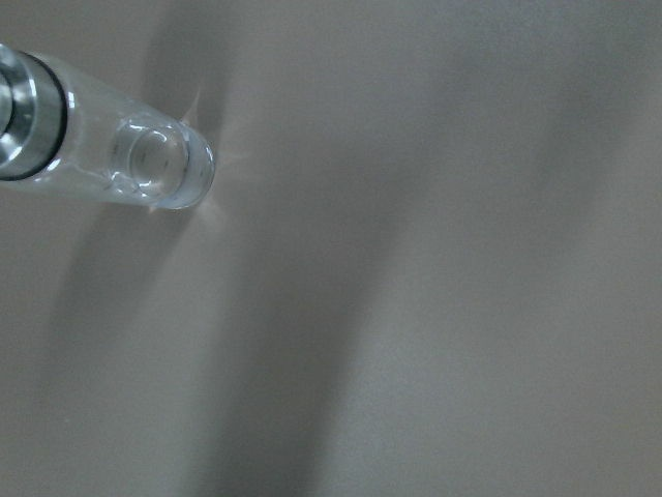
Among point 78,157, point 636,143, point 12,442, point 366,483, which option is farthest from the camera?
point 12,442

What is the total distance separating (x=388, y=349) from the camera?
33.2 cm

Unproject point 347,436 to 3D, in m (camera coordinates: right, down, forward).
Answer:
(0.010, 0.134, 0.338)

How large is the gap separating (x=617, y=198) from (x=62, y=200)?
388 millimetres

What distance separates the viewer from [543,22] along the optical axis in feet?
1.013

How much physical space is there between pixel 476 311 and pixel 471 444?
0.092 meters

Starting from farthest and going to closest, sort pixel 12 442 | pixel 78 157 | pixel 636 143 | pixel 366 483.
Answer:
pixel 12 442 → pixel 366 483 → pixel 636 143 → pixel 78 157

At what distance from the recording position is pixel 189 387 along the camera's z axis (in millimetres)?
351

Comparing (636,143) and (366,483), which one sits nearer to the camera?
(636,143)

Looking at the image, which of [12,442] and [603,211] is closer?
[603,211]

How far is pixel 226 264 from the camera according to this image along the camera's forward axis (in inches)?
13.52

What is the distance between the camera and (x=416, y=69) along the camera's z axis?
1.051 ft

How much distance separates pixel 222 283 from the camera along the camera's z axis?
344 millimetres

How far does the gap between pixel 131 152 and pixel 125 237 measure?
5.04 inches

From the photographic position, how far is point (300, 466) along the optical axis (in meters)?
0.344

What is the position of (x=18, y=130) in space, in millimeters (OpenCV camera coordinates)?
(-119, -44, 181)

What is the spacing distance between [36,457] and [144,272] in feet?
0.563

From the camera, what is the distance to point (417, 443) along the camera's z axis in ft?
1.090

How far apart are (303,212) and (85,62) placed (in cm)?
19.6

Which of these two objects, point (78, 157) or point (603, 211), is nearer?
point (78, 157)

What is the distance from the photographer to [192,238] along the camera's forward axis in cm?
34.6

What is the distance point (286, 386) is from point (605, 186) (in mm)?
254

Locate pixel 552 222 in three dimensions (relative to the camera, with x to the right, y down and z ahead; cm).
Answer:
(14.5, -1.6, 31.4)
